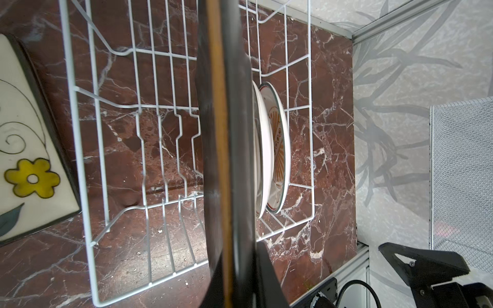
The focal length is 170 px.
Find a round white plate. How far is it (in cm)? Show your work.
Location: (271, 98)
Opposite edges: (273, 86), (280, 209)
Size in the image = √((280 - 273)² + (209 - 86)²) = 123 px
True size ≈ 15.3 cm
Depth = focal length · true size / size in the image = 170 · 15.3 / 123 = 21.1 cm
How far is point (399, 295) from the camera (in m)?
0.603
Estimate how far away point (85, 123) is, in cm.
25.2
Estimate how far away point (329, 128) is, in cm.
53.3
